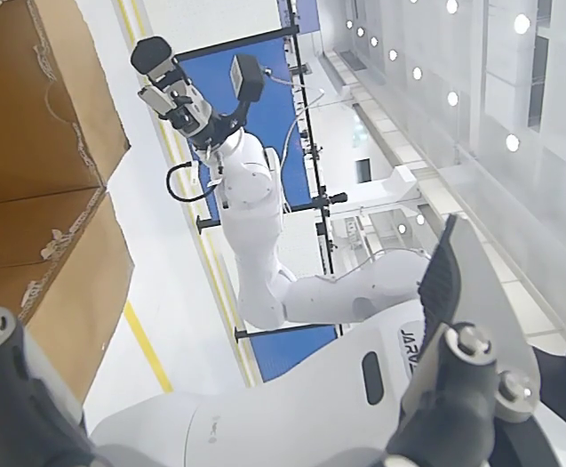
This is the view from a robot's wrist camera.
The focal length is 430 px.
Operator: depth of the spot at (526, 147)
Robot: 594.4 cm
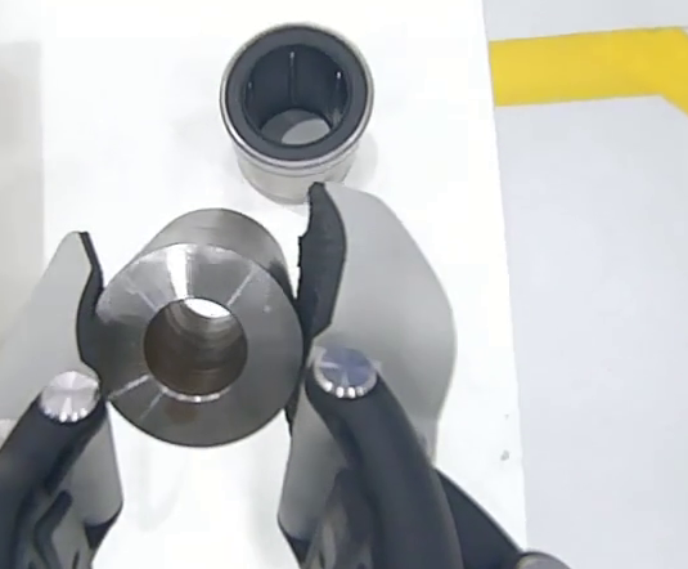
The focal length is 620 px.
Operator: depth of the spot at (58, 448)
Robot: 7.9 cm
